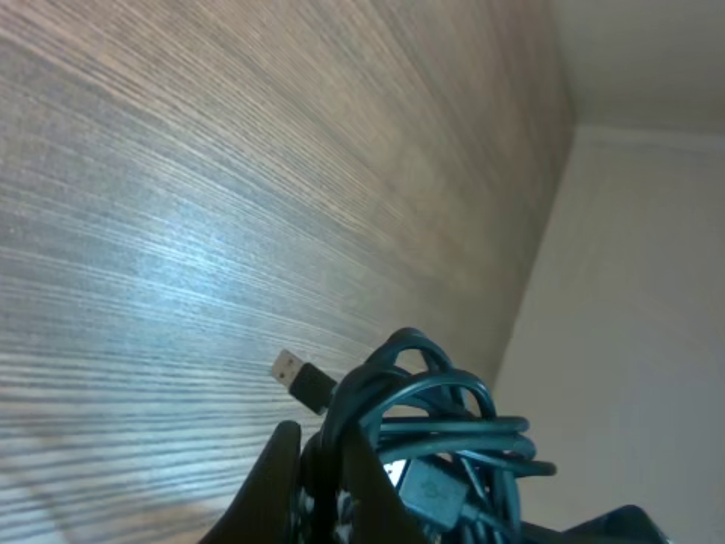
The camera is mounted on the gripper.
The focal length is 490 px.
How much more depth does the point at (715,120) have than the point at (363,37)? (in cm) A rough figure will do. 44 cm
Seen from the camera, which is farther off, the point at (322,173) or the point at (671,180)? the point at (671,180)
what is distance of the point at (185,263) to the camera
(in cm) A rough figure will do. 27 cm
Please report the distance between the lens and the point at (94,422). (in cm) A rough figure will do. 25 cm
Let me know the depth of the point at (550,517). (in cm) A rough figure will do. 83 cm
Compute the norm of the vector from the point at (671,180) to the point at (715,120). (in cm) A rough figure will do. 10 cm
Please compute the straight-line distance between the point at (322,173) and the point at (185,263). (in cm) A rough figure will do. 13 cm
